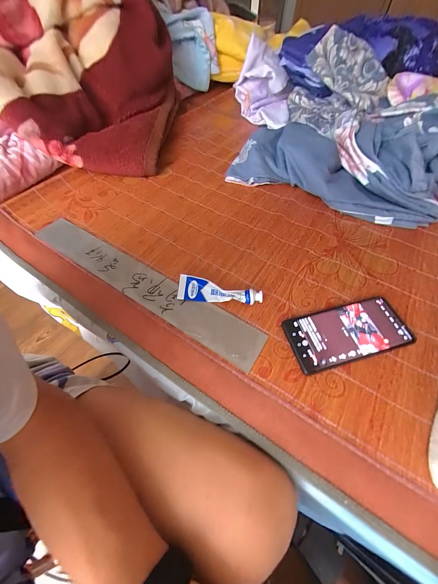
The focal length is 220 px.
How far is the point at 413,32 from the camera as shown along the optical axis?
65.9cm

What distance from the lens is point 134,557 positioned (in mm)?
161

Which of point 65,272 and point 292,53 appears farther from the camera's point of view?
point 292,53

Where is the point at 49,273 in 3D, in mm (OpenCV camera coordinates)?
(-281, -30, 372)

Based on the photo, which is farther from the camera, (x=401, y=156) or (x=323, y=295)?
(x=401, y=156)

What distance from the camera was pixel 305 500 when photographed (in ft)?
1.157

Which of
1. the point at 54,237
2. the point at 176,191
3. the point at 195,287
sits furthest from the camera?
the point at 176,191

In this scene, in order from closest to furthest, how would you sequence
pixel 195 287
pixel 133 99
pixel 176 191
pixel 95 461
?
pixel 95 461 → pixel 195 287 → pixel 176 191 → pixel 133 99

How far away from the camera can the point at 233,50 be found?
2.582 feet

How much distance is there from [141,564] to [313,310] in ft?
1.008

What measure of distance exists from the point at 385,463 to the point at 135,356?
309mm

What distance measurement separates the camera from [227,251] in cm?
39.8

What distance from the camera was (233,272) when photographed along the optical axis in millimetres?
367

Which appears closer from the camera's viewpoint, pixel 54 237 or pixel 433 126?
pixel 54 237

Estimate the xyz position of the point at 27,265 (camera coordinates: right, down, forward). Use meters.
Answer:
(-0.322, -0.045, 0.377)

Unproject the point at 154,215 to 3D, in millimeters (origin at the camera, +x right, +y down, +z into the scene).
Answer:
(-131, -154, 452)

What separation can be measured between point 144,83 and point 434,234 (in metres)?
0.898

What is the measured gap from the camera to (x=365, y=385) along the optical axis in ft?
0.907

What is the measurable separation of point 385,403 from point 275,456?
0.147 m

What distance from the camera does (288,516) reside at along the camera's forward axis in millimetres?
198

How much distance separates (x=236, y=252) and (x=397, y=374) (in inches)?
11.30

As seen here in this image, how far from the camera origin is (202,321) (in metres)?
0.319

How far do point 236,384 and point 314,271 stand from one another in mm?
225
